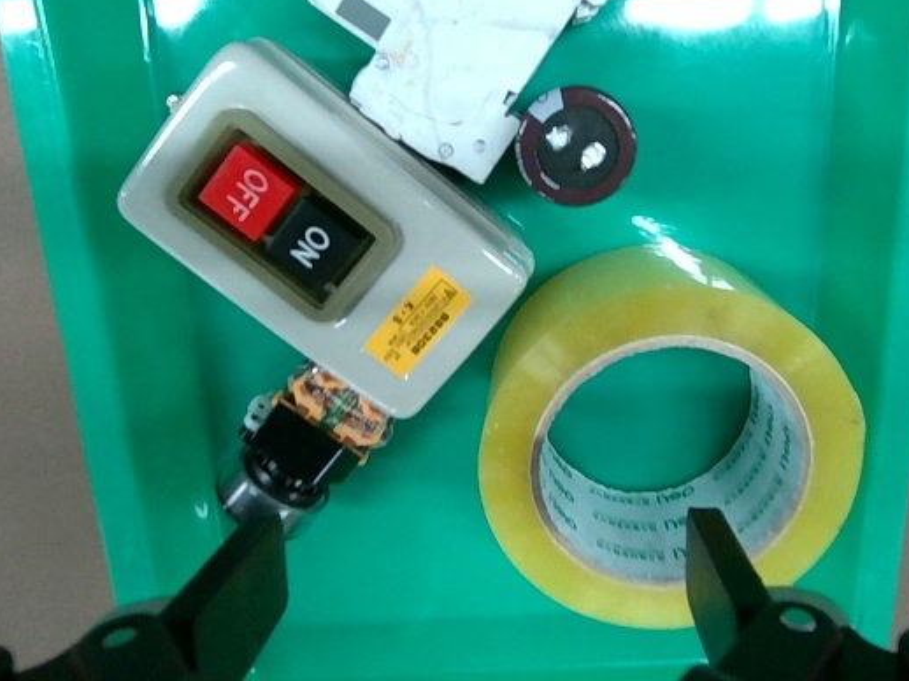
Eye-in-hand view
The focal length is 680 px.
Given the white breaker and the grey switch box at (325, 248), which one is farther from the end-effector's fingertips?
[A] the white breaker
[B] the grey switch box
A

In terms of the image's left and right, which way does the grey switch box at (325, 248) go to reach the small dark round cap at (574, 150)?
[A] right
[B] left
A

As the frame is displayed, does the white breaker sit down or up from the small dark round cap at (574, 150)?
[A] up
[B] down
A

